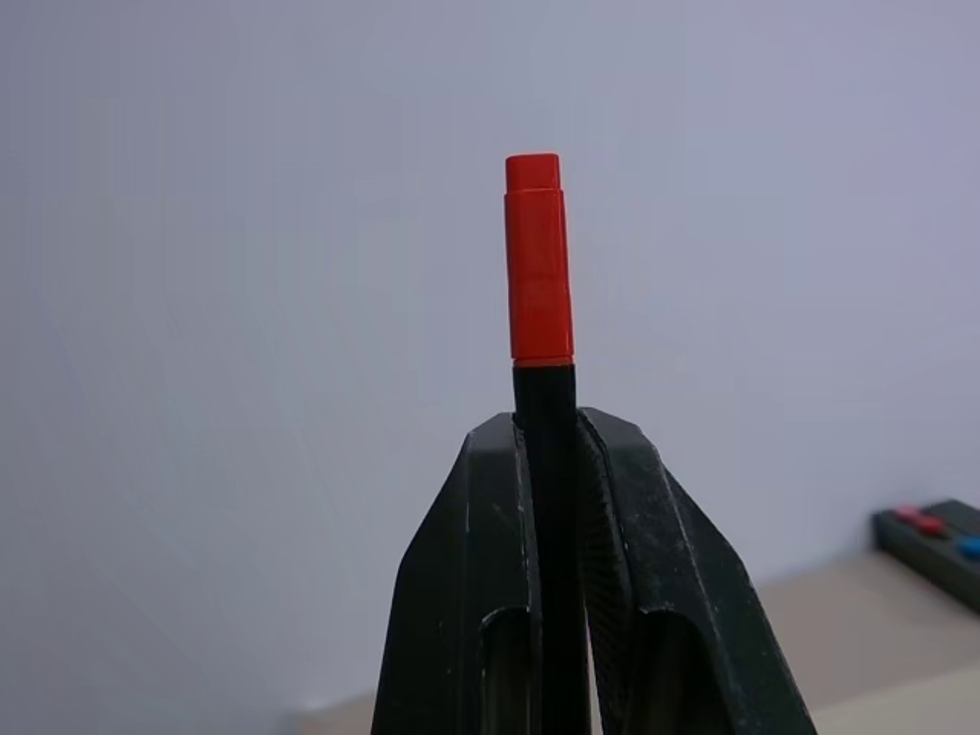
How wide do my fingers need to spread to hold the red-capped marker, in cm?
That'd be about 1.0 cm.
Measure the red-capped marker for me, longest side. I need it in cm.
My estimate is 3.6 cm.
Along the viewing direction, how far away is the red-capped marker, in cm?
That's 9.9 cm.
